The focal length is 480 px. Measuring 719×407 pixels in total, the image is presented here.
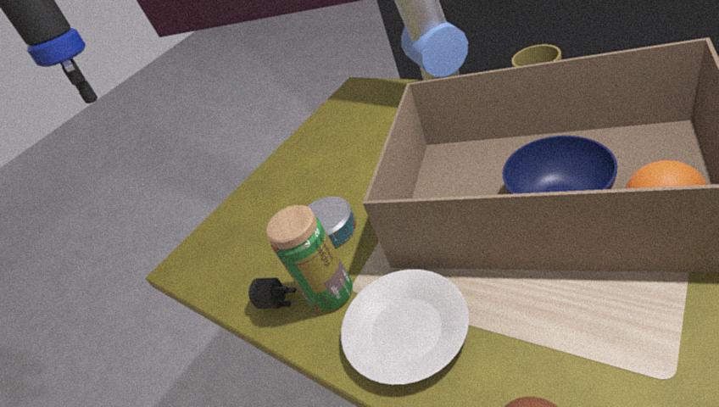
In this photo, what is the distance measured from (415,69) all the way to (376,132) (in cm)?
39.9

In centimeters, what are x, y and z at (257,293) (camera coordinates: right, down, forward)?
(-13.3, 11.8, 62.3)

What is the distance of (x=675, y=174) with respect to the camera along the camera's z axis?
49.2 centimetres

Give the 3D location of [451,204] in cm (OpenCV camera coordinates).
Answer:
(10.0, 0.1, 51.9)

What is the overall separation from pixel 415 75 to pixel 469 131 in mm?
509

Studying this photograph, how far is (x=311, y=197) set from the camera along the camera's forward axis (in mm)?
801

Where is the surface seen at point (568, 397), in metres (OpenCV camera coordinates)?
(0.196, 0.182, 0.447)

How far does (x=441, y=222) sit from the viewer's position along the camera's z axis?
54.3 cm

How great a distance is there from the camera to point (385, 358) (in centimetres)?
53.3

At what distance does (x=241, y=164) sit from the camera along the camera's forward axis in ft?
8.716

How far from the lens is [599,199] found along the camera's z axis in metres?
0.460

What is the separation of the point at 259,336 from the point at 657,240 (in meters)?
0.471

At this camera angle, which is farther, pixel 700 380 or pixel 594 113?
pixel 594 113

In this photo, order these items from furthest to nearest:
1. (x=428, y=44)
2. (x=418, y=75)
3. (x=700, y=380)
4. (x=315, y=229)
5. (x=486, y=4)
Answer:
(x=418, y=75) > (x=486, y=4) > (x=428, y=44) > (x=315, y=229) > (x=700, y=380)

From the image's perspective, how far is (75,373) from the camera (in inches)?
74.50

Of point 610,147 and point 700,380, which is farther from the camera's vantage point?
point 610,147

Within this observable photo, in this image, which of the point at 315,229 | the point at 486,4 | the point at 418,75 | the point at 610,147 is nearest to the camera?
the point at 315,229

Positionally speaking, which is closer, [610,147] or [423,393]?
[423,393]

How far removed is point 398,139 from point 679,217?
0.345 m

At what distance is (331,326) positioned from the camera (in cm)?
59.5

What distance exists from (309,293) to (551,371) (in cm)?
28.1

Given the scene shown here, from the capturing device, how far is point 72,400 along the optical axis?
70.63 inches

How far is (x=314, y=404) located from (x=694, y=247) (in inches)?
48.74
